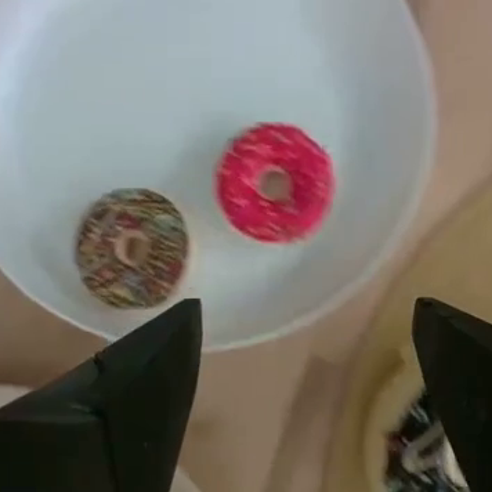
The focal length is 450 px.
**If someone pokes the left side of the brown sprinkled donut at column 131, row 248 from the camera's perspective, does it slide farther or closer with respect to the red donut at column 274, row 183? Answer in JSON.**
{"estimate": "closer"}

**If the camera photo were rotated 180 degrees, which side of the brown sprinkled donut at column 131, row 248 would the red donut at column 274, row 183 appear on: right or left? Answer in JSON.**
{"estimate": "left"}

